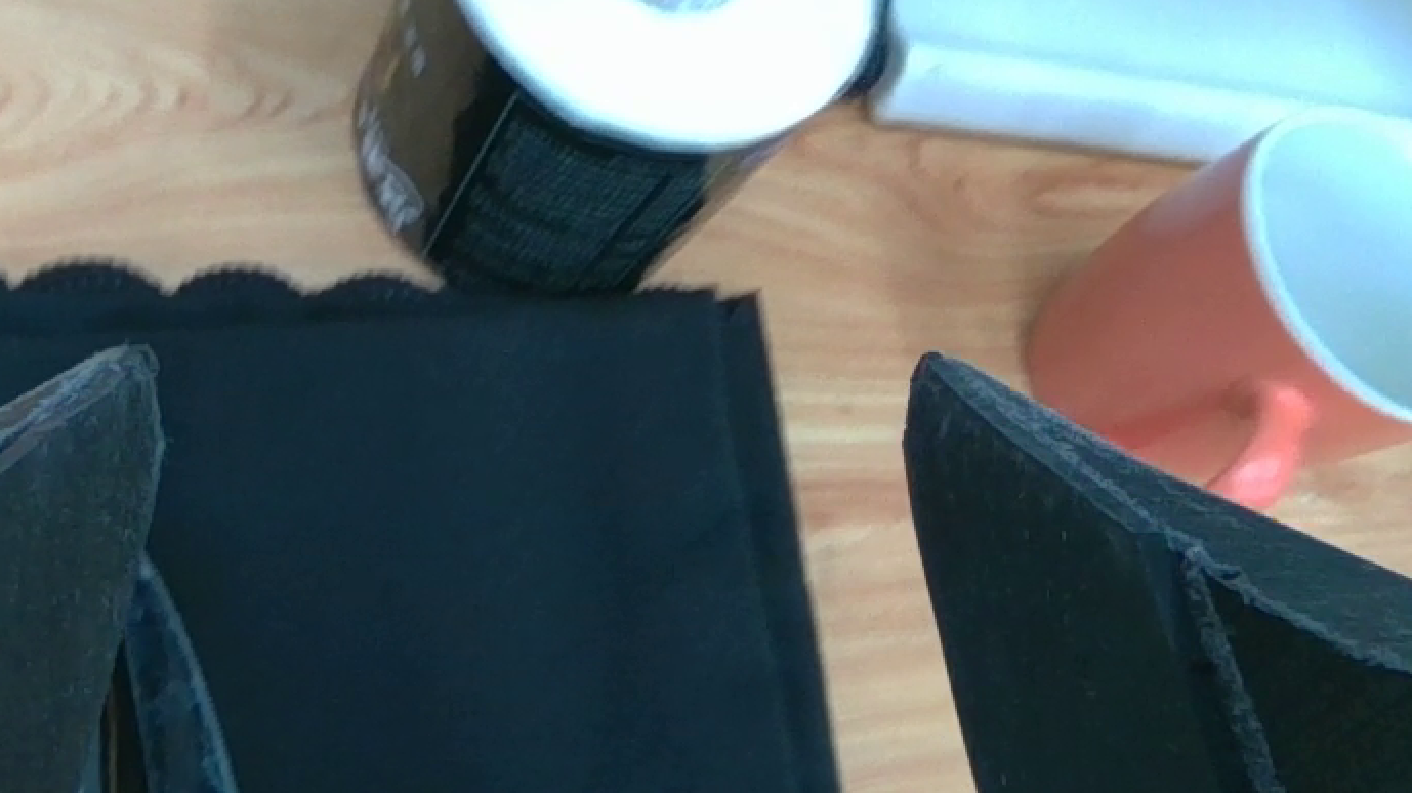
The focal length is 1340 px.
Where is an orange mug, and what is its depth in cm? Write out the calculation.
Location: (1288, 326)
Edge pixels: (1188, 179), (1352, 453)
Size in pixels = √((1352 − 1188)² + (453 − 179)²) = 319 px
Real size ≈ 7.5 cm
Depth = focal length × real size ÷ size in pixels = 1340 × 7.5 ÷ 319 = 31.5 cm
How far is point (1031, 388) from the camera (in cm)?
39.4
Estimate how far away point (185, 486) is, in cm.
30.1
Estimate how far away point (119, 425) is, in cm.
13.2
